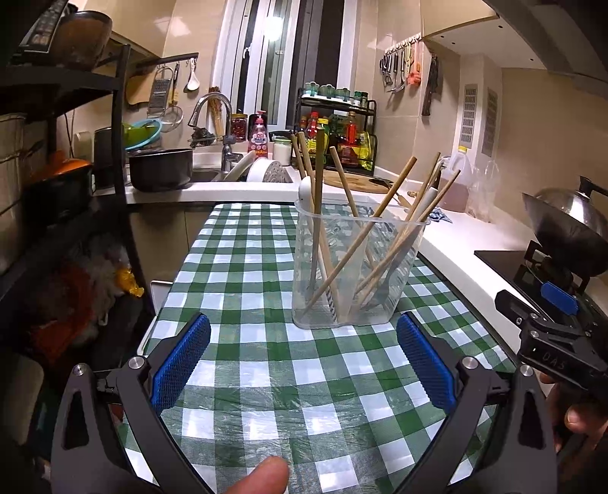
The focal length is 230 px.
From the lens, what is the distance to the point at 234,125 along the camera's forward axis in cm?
105.6

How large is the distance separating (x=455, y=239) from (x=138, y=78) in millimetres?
1575

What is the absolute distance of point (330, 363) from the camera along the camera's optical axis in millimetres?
236

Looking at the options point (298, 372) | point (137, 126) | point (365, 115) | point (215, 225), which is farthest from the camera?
point (365, 115)

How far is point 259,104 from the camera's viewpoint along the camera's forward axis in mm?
1108

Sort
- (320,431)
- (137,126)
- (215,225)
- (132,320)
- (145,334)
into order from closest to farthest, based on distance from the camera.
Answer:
(320,431) < (215,225) < (132,320) < (145,334) < (137,126)

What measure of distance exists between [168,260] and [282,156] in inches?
28.55

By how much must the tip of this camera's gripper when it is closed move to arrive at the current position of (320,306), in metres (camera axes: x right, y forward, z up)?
(0.019, 0.140, -0.035)

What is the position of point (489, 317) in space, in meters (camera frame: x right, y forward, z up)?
(0.291, 0.272, -0.112)

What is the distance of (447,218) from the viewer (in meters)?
0.616

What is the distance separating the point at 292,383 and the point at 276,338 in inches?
2.61

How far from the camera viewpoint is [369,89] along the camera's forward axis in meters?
1.051

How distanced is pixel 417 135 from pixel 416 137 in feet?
0.038

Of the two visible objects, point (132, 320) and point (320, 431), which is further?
point (132, 320)

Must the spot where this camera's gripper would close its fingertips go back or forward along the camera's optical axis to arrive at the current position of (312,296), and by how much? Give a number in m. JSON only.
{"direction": "forward", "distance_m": 0.133}

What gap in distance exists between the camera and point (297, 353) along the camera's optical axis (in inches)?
9.70

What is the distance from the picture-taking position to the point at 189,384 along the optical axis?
18.6cm

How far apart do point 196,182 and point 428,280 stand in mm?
797

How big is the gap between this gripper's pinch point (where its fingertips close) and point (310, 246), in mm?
110

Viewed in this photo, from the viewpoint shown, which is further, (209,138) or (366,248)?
(209,138)

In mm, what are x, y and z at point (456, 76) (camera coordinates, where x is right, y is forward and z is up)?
(652, 640, 732)

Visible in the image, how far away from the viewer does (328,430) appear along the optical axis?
164 millimetres

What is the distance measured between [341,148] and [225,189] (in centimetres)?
64.8

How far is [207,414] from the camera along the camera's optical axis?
6.40 inches

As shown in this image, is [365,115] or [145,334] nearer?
[145,334]

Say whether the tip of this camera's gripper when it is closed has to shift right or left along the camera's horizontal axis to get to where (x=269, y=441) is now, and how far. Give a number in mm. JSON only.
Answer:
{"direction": "left", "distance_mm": 31}

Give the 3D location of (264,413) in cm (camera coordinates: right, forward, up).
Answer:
(-3.7, 17.5, -15.4)
